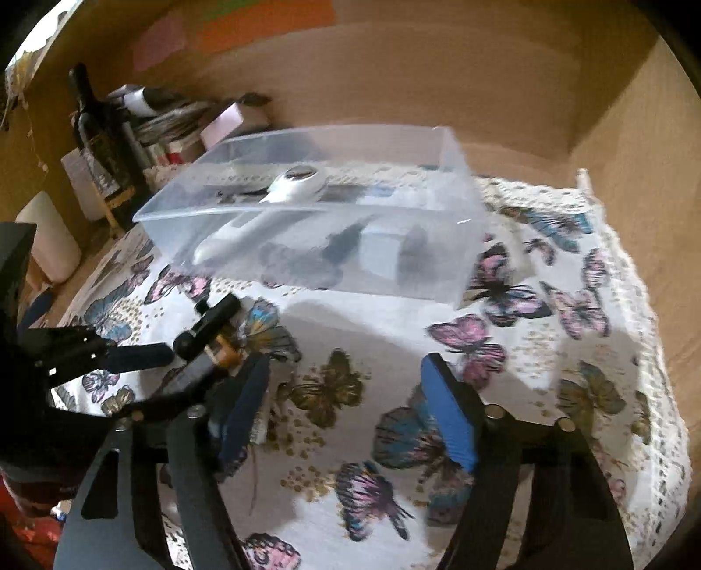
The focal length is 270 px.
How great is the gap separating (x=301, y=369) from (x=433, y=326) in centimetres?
8.7

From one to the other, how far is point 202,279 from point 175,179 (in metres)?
0.10

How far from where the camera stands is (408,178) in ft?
0.92

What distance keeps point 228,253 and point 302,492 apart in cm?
16.2

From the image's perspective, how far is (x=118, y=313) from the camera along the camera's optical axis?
194mm

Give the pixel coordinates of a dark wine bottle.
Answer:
(94, 127)

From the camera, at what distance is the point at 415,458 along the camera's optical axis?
0.380 ft

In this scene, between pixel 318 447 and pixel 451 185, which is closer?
pixel 318 447

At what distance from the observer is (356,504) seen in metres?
0.10

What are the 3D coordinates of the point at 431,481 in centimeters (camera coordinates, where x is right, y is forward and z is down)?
(4.4, 10.6, 9.6)

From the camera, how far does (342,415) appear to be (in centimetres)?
13.6

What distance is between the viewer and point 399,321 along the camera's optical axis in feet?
0.56

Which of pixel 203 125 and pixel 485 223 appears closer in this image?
pixel 485 223

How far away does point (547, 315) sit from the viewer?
6.22 inches

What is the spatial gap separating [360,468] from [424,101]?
1.223ft

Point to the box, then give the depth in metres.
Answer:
[456, 228], 0.126 metres

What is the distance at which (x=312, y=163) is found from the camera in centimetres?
29.4

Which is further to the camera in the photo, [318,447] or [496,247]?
[496,247]

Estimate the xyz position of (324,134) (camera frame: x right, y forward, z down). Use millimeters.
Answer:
(-20, 247, -162)
